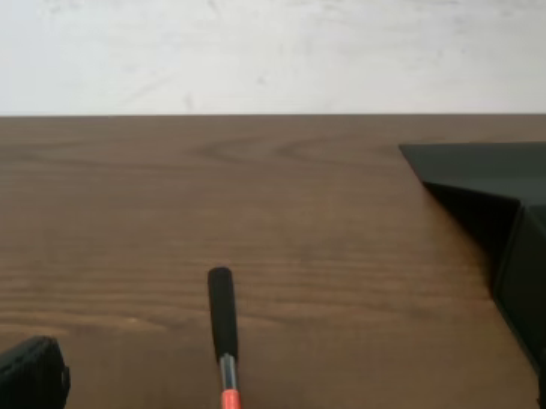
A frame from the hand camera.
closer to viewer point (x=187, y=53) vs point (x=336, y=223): point (x=336, y=223)
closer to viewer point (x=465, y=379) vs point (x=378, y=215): point (x=465, y=379)
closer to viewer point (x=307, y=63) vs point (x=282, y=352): point (x=282, y=352)
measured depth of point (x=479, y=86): 598 millimetres
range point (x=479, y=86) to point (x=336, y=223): 319 millimetres
